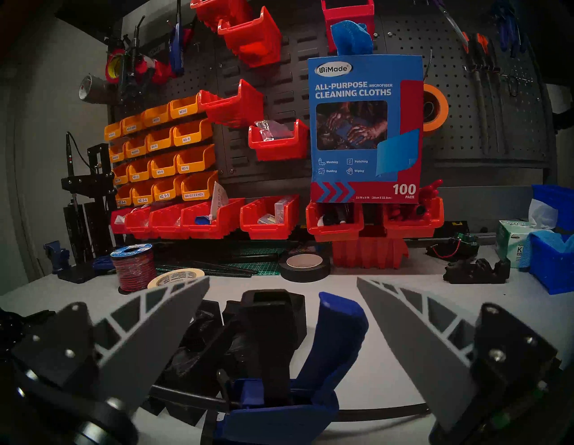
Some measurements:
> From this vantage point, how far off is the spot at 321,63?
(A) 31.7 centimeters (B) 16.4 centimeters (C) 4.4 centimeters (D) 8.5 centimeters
A
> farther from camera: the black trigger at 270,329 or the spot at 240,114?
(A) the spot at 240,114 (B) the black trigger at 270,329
A
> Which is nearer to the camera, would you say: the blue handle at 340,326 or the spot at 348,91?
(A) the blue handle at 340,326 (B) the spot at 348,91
A
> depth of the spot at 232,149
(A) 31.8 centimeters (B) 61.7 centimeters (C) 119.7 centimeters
B
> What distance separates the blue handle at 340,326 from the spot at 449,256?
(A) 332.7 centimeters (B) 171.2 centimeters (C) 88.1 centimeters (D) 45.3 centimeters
D
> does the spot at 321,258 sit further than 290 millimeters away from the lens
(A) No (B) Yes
B
